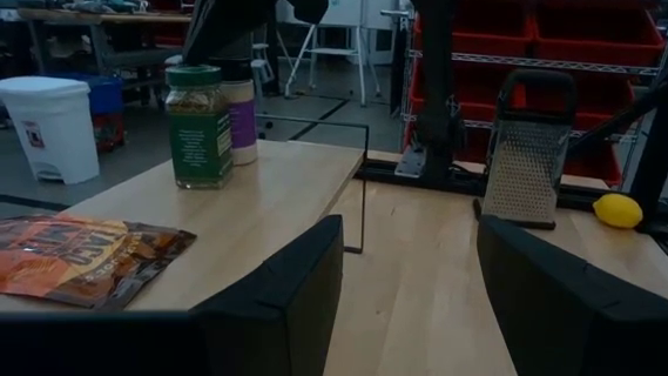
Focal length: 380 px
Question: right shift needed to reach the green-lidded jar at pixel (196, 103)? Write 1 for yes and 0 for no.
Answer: 0

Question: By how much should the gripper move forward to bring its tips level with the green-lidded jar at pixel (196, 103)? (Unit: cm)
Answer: About 23.2 centimetres

